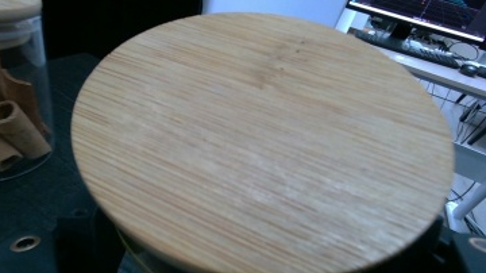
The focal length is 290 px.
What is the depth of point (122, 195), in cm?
3.8
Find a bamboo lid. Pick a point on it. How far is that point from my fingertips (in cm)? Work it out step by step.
Where the fingertips would meet: at (228, 184), depth ≈ 11.2 cm
Bamboo lid: at (265, 150), depth ≈ 4.3 cm
Forward = object depth - fingertip depth = 4.3 - 11.2 = -6.9 cm
Right of the fingertips ≈ 0.0 cm
Down from the fingertips ≈ -1.0 cm
Straight-line distance = √(forward² + right² + down²) = √((-6.9)² + 0.0² + (-1.0)²) = 7.0 cm
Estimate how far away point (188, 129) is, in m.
0.045
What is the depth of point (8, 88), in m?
0.139
